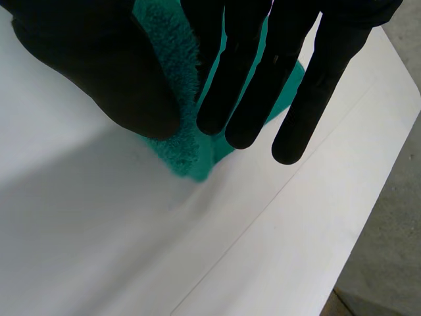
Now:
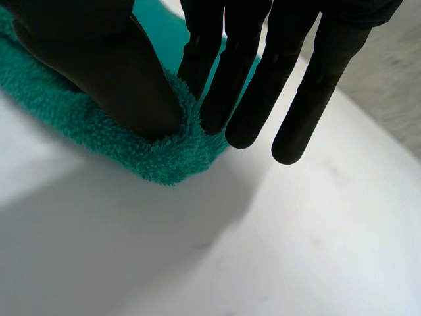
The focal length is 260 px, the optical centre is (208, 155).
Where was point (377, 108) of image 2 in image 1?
[395, 24]
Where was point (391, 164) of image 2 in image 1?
[368, 77]
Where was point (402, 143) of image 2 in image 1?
[406, 64]
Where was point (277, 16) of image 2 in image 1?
on the gripper
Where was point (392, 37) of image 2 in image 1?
out of view
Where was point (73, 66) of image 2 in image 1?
on the gripper
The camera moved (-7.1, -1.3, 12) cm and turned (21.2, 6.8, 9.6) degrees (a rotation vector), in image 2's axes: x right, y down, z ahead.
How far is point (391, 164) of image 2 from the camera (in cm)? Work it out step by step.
In image 1: (368, 77)
Lens distortion: small
With the camera's turn undone = (368, 77) rotated by (-21.2, -6.8, -9.6) degrees = (315, 157)
Shift in x = 315 − 391 = -76 px
Pixels from centre = 315 − 208 = 107 px
Depth = (focal length × move right − pixels from centre × move ahead) ÷ shift = (260 × (-7.1) − 107 × 12) ÷ (-76) = (-1846 − 1284) ÷ (-76) = -3130 ÷ (-76) = 41.2 cm
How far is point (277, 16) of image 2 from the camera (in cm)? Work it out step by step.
In image 1: it moves with the camera, so can't triangulate
Depth by eye ≈ 11.5 cm
